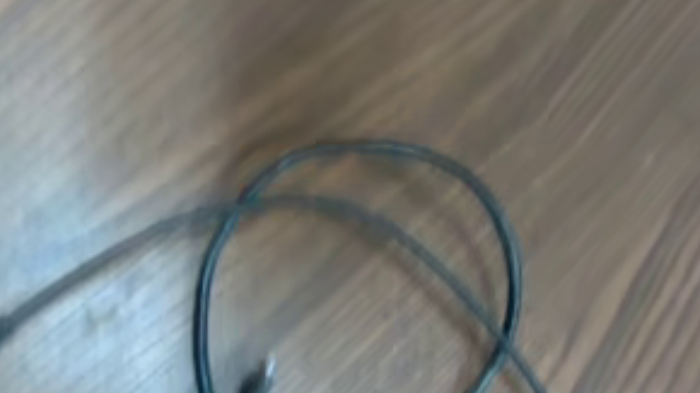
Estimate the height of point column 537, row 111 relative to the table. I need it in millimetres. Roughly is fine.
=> 0 mm
